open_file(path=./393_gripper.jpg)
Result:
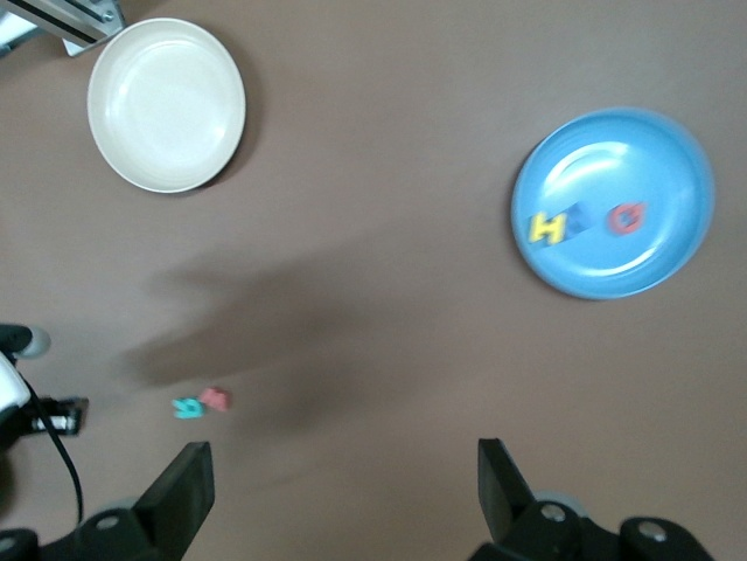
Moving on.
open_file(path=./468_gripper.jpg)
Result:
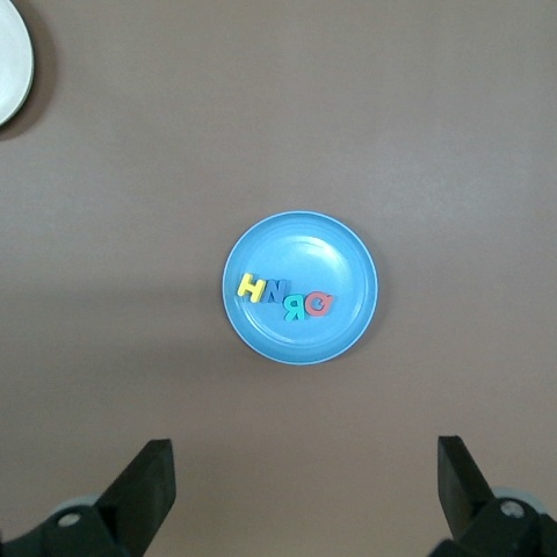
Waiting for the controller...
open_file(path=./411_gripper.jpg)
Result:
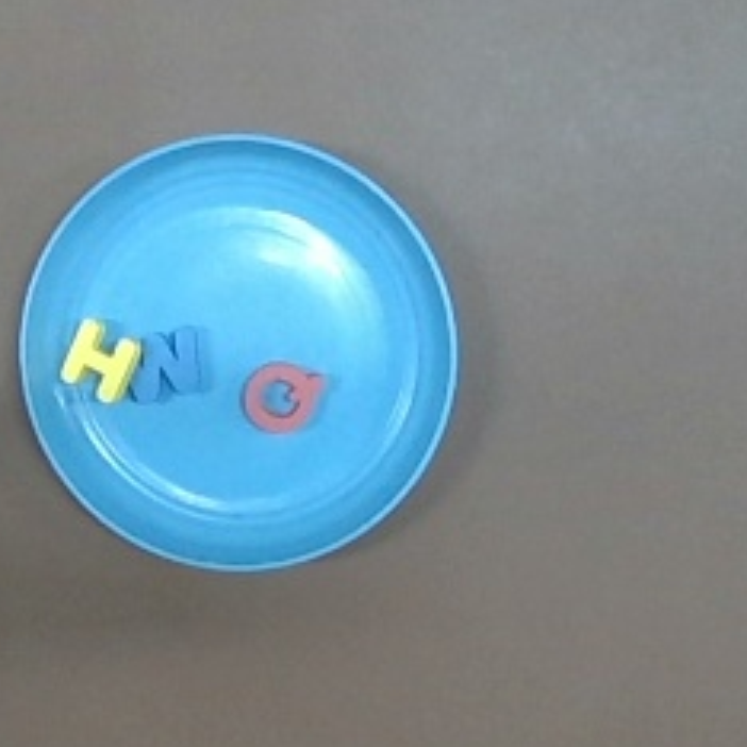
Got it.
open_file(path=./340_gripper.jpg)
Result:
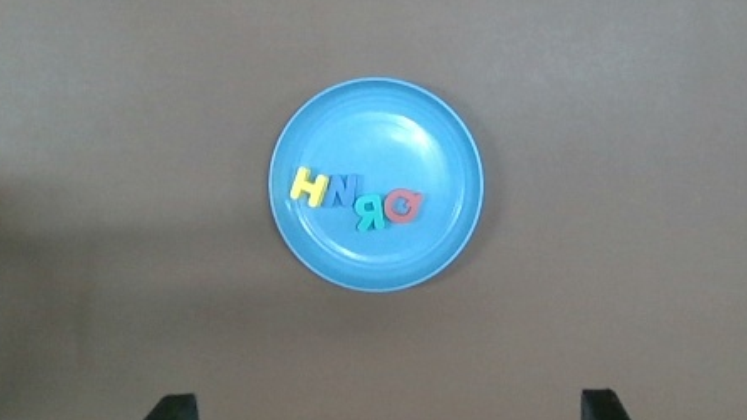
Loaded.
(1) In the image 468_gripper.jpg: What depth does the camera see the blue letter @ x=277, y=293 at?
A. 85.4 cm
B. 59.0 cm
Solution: B
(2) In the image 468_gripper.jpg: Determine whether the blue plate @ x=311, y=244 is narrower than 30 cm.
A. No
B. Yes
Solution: B
